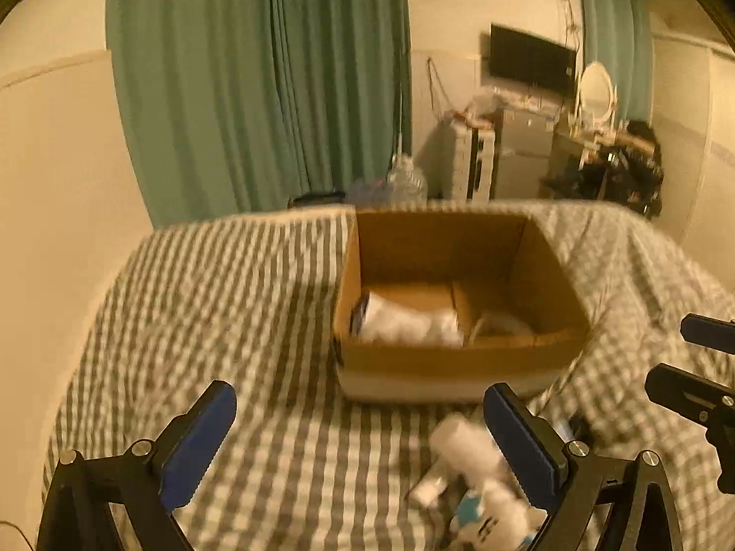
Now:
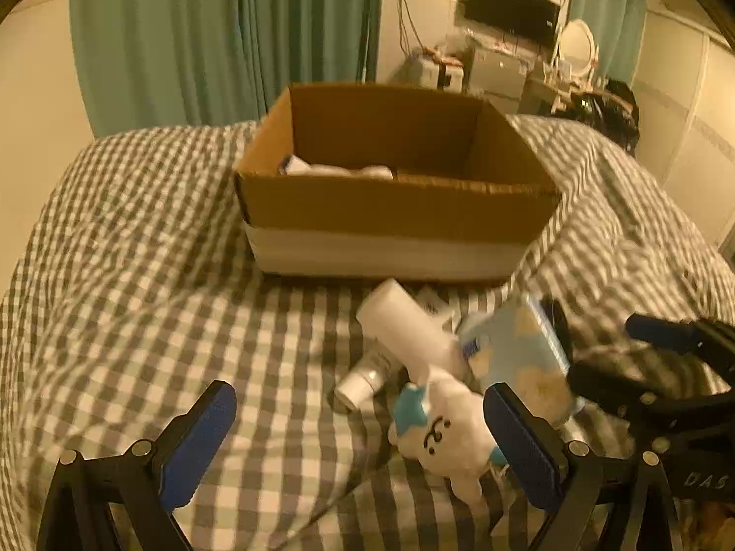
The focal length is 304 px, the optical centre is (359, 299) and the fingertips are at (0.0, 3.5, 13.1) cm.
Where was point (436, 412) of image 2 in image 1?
[488, 514]
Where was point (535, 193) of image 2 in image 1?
[575, 335]
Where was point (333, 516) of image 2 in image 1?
out of view
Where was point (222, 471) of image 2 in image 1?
out of view
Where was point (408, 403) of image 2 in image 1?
[467, 506]
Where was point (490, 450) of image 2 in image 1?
[523, 538]
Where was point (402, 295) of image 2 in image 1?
[464, 429]
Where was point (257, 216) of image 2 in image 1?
[349, 365]
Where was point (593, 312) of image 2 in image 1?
[614, 414]
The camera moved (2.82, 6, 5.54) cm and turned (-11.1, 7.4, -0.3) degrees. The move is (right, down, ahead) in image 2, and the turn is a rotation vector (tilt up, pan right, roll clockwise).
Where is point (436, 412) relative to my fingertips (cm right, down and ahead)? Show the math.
In image 1: (488, 514)
Lens distortion: too large to triangulate
Depth by eye ≈ 14.1 cm
Right of the camera ≈ 3.8 cm
Down from the camera ≈ 5.7 cm
Offset = (right, down, depth) − fingertips = (3.8, 5.7, 14.1) − (0.0, 3.5, 13.1) = (3.8, 2.2, 1.0) cm
Between the fingers? no
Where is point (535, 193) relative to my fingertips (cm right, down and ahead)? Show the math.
In image 1: (575, 335)
Lens distortion: too large to triangulate
Depth by eye ≈ 16.4 cm
Right of the camera ≈ 11.5 cm
Down from the camera ≈ -6.9 cm
Offset = (right, down, depth) − fingertips = (11.5, -6.9, 16.4) − (0.0, 3.5, 13.1) = (11.5, -10.4, 3.3) cm
Between the fingers? no
